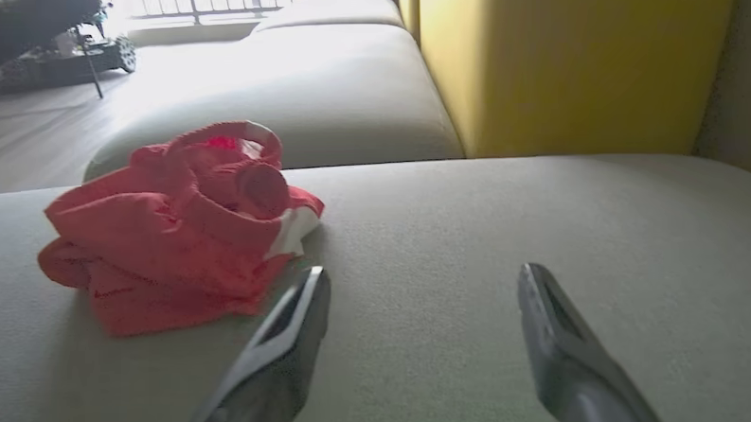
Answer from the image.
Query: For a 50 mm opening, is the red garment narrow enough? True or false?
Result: false
